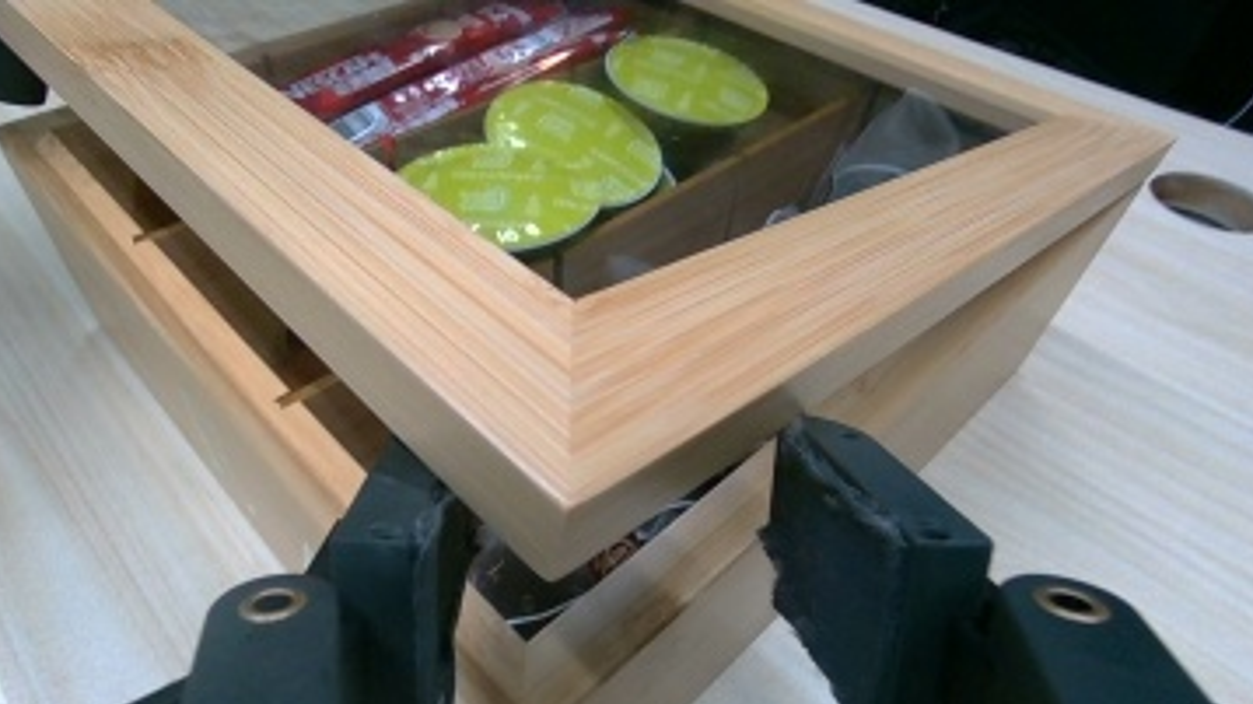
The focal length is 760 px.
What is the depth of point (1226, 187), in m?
0.356
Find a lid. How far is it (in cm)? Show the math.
Location: (673, 75)
Edges: (611, 56), (764, 107)
Apparent span = √((764 − 611)² + (107 − 56)²) = 161 px
Physical span ≈ 5.1 cm
Distance = focal length × physical span / apparent span = 760 × 5.1 / 161 = 24.1 cm
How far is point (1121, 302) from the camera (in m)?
0.293
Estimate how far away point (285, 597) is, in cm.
6.8
